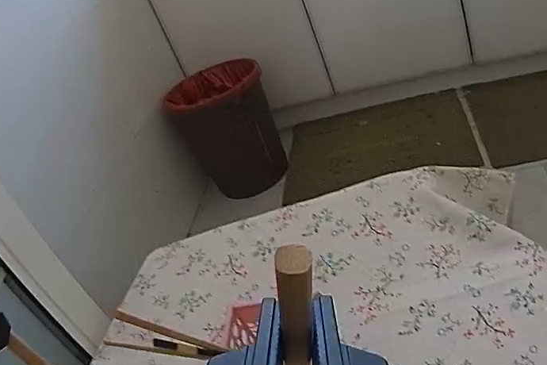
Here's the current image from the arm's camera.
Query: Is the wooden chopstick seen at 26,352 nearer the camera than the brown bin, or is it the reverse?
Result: the wooden chopstick
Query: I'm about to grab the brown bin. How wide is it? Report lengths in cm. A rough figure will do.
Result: 22 cm
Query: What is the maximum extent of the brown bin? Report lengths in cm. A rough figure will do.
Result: 36 cm
